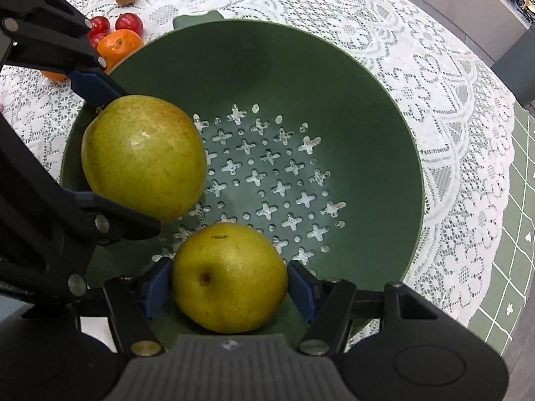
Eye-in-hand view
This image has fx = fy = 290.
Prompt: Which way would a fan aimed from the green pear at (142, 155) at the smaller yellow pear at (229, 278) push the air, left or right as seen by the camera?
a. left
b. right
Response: b

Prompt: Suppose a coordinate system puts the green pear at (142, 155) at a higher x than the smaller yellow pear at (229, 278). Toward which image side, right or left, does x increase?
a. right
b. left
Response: b

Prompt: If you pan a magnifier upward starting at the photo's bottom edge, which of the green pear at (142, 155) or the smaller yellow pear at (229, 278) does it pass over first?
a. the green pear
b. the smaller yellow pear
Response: b

